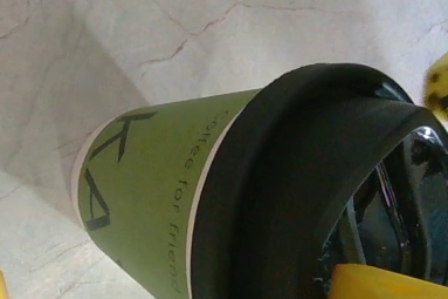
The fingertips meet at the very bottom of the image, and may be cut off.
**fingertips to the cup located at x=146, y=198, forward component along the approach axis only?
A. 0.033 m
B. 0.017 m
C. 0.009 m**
A

